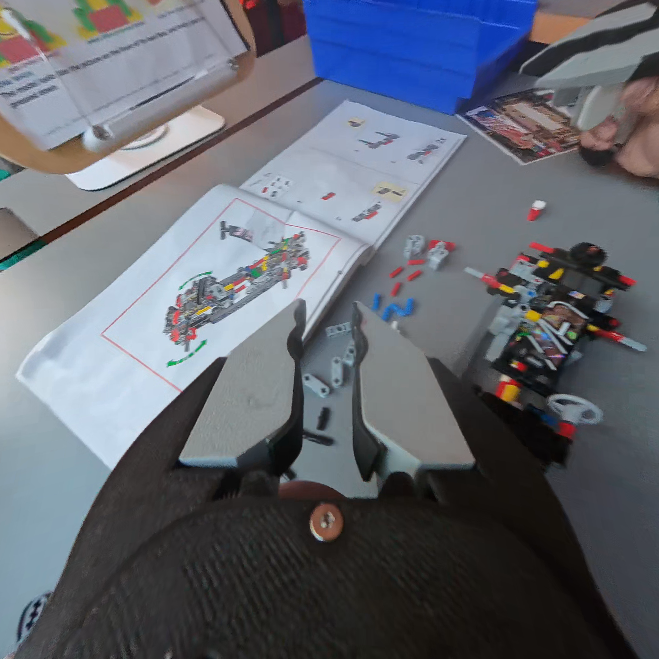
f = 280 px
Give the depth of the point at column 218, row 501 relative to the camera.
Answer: ~2.2 in.
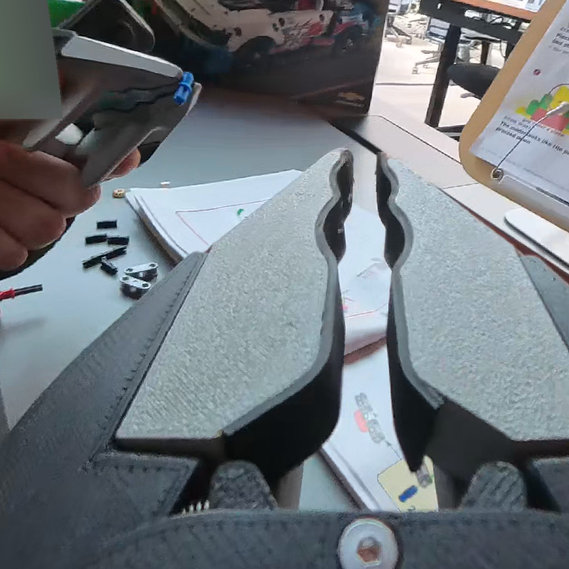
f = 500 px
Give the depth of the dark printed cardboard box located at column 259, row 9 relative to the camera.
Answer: ~28.6 in.
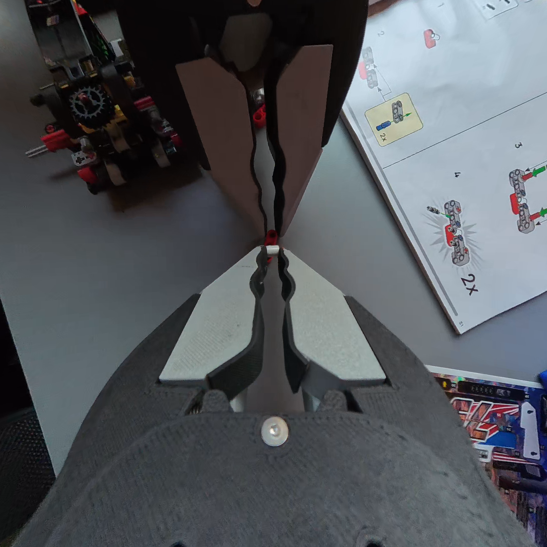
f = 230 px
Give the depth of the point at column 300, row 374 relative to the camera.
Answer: ~2.8 in.
